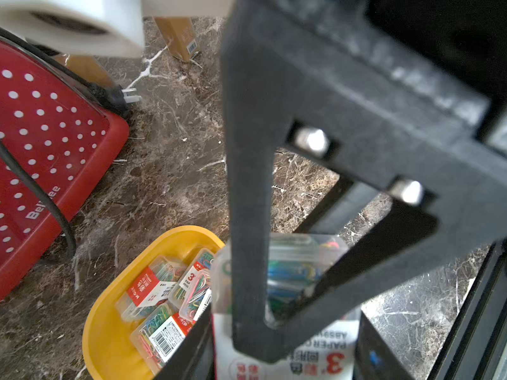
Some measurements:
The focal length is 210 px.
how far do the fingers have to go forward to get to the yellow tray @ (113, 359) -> around 6.1 centimeters
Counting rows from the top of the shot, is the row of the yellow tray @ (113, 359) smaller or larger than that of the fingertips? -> larger
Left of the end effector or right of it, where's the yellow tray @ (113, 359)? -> left
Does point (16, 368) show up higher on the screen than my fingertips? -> no
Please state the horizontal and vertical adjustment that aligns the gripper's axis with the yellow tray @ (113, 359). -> left: 17.4 centimeters, down: 16.0 centimeters
